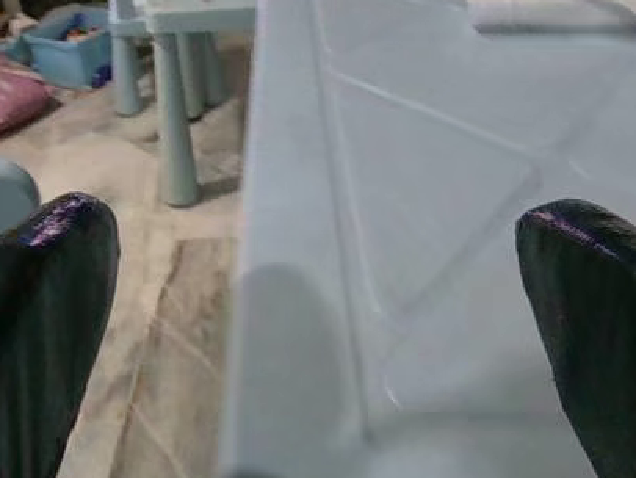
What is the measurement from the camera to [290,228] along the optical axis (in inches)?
7.11

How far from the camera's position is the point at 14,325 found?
0.065 m

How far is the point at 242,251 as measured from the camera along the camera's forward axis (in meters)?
0.173

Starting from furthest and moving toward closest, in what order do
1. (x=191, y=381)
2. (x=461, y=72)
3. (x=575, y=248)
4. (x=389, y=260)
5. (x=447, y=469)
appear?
1. (x=191, y=381)
2. (x=461, y=72)
3. (x=389, y=260)
4. (x=447, y=469)
5. (x=575, y=248)

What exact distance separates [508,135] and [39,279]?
0.183m

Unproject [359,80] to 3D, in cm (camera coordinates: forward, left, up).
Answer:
(26.3, -1.7, 6.7)

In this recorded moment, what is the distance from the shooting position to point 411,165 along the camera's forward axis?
20.6 centimetres

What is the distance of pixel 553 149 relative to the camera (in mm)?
212

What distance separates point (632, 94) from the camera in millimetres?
244

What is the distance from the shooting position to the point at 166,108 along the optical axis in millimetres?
1193

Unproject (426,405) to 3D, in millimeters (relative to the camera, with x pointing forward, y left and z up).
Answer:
(128, -21, -32)

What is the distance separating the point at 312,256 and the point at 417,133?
78 mm

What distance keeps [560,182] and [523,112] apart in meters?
0.050

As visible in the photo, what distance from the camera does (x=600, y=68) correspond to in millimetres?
265

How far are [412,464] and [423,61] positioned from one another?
0.661ft

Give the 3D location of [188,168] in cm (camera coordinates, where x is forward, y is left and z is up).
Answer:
(127.6, 26.6, 14.4)

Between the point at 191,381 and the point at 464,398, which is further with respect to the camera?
the point at 191,381

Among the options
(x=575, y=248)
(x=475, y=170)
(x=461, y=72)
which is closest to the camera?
(x=575, y=248)

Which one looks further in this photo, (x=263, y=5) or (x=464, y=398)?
(x=263, y=5)

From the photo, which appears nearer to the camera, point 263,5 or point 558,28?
point 558,28

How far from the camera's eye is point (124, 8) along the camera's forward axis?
58.73 inches

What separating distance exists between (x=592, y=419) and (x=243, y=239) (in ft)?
0.353

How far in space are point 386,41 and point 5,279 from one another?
26.3cm
